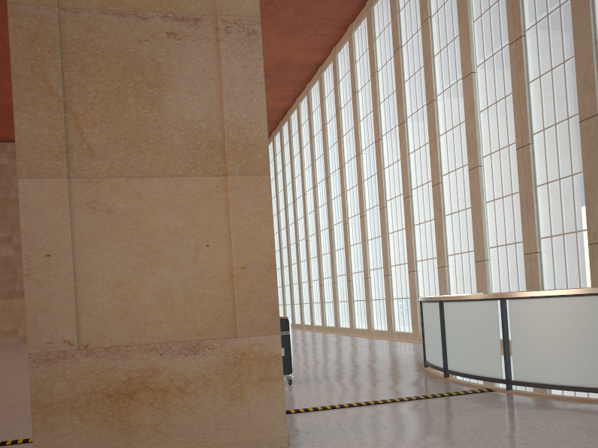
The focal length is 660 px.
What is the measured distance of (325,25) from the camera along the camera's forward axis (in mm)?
38782

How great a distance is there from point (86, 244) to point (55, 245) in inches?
13.6

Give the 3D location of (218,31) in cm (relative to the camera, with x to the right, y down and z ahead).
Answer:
(-102, -245, 885)

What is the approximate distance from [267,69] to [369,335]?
63.3 ft

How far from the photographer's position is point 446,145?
27.6 metres

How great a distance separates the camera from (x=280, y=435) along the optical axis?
830cm

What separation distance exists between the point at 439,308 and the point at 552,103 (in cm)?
969

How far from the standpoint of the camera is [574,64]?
1947cm

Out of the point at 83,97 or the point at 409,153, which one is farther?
the point at 409,153

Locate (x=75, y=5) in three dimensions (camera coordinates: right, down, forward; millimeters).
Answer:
(-2707, -2635, 8495)

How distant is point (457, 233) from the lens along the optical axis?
26.7 meters

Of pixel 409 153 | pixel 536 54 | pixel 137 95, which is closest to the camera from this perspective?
pixel 137 95

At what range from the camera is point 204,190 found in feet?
28.1

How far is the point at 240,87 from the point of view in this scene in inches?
347

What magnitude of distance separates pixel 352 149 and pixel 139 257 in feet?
105

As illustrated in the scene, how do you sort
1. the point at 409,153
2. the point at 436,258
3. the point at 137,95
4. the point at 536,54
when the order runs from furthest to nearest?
1. the point at 409,153
2. the point at 436,258
3. the point at 536,54
4. the point at 137,95

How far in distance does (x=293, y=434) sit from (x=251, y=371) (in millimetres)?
1388

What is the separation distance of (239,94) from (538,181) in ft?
49.3

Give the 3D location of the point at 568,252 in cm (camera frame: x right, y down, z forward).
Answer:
(810, 85, 1971)

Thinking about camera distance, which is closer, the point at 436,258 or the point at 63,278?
the point at 63,278

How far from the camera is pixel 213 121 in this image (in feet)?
28.5

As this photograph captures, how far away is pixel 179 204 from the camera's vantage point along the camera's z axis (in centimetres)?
846
